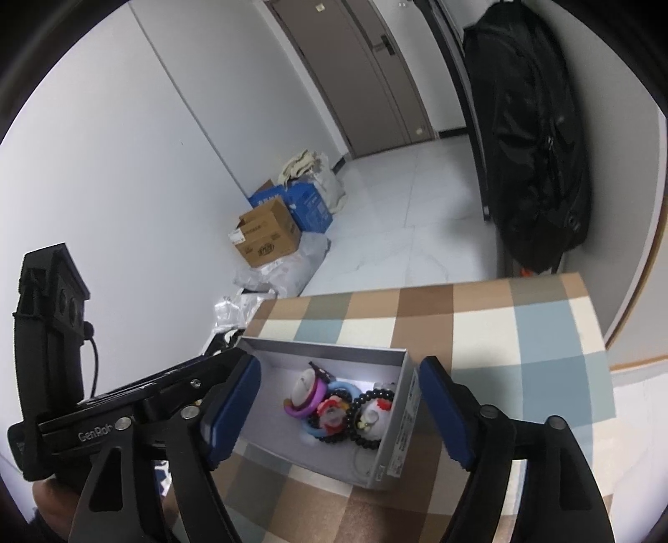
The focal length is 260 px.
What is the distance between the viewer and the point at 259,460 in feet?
0.676

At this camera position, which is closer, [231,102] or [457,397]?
[457,397]

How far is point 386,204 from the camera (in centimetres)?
136.7

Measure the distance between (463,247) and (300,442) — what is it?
35.37 inches

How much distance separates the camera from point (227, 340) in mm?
1006

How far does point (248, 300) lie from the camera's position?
1072 millimetres

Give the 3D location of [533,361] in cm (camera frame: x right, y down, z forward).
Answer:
(16.1, 6.0, 16.4)

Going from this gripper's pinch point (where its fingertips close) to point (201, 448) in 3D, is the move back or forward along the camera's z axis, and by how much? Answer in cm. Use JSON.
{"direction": "back", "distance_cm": 7.2}

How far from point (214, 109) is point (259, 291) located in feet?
3.429

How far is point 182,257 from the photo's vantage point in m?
0.933

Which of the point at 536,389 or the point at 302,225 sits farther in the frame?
the point at 302,225

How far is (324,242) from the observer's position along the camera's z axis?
1.229m

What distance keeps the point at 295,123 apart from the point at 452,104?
1.327 metres

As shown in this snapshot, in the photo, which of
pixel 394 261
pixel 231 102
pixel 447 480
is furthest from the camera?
pixel 231 102

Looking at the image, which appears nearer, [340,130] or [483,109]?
[483,109]

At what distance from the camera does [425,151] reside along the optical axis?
176.1cm

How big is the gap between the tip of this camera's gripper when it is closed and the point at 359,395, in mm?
100

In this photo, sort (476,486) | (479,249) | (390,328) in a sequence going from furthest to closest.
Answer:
(479,249)
(390,328)
(476,486)

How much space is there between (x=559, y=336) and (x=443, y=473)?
0.497ft

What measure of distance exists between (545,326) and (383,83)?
233.9 cm

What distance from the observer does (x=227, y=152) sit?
3.708 feet

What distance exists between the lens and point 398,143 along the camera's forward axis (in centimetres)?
207.4

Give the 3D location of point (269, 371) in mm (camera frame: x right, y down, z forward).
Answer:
(-84, 96, 286)

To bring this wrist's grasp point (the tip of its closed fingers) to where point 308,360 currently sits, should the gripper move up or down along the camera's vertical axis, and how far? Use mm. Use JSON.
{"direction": "down", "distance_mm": 31}

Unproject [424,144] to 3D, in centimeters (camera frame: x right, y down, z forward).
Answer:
(73.5, -128.2, 192.0)

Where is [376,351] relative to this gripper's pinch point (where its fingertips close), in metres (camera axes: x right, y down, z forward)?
(0.025, 0.008, 0.050)

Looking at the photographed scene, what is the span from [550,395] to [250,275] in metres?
1.175
